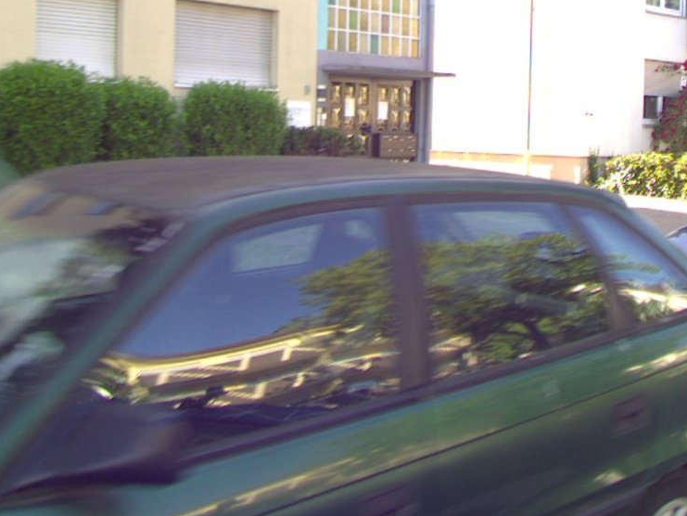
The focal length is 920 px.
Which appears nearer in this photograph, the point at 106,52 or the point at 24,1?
the point at 24,1

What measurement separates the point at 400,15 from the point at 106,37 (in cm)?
568

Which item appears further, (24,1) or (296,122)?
(296,122)

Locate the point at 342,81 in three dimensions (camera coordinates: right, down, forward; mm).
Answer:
(-6, -2945, 15775)

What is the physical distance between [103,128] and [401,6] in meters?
6.40

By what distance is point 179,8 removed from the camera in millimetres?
13736

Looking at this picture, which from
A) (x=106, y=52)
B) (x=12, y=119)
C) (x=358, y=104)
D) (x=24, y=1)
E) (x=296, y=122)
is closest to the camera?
(x=12, y=119)

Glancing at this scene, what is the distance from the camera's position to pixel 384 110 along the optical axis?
16463 millimetres

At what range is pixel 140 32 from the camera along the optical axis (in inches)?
518

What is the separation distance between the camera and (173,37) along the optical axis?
1357 cm

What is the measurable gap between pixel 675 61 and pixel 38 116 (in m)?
17.7

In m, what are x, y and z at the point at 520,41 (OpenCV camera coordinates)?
(4.40, -5.14, 22.32)

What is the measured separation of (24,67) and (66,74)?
51 cm

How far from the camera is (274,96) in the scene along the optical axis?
44.5ft

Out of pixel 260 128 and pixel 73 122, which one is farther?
pixel 260 128

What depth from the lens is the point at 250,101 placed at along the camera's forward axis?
13.0 m

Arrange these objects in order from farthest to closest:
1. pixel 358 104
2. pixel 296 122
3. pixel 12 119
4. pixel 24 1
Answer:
pixel 358 104 > pixel 296 122 > pixel 24 1 > pixel 12 119

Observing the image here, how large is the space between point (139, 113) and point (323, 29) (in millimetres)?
4219

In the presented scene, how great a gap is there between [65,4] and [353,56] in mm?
5145

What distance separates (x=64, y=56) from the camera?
12772 millimetres

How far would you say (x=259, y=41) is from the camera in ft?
48.3

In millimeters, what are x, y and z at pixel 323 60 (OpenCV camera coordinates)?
(-340, -3192, 15309)

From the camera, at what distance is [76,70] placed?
11.9m
